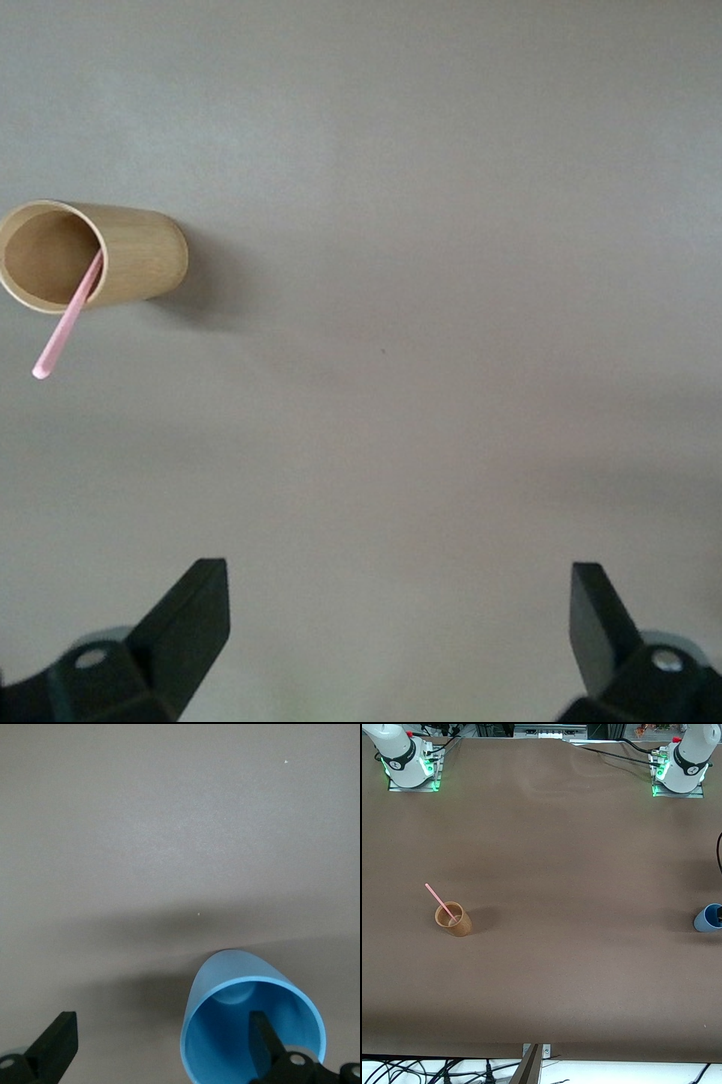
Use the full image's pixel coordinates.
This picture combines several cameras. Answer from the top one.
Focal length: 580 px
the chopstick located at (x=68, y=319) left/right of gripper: Left
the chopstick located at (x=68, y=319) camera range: 15 inches
